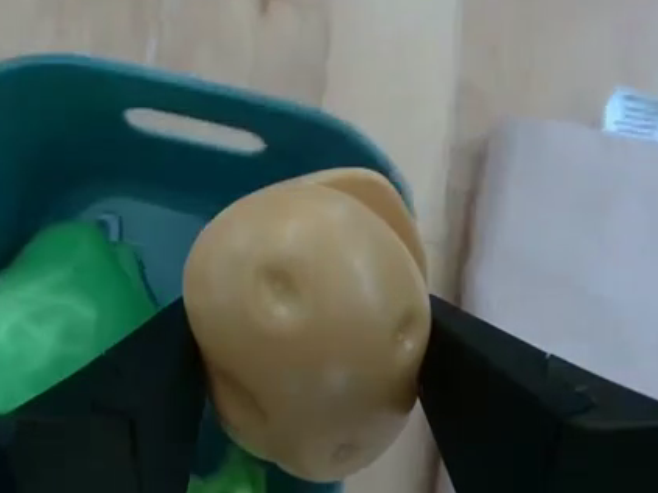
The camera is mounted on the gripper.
how wide would u say the tan-orange egg-like fruit at pixel x=307, y=304 is
Round it.
4 centimeters
Which lies at the greater depth: the container at pixel x=27, y=154 or the beige cloth at pixel x=615, y=266?
The beige cloth
how far away is the tan-orange egg-like fruit at pixel x=307, y=304 from the camera in this shot
Round it.
8 centimeters
please estimate depth for the white label at pixel x=640, y=117
Round it.
17 centimeters
